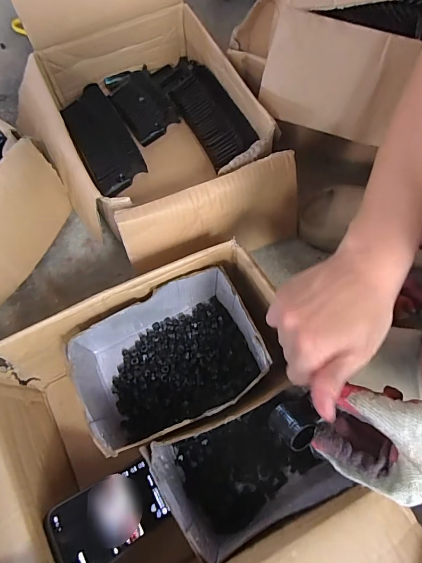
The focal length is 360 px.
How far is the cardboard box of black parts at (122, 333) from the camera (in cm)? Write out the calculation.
Endpoints: (82, 405), (252, 320)
Actual span ≈ 23.7 cm
Span in pixels = √((252 - 82)² + (405 - 320)²) = 190 px
Depth = focal length · actual span / span in pixels = 360 · 23.7 / 190 = 44.9 cm
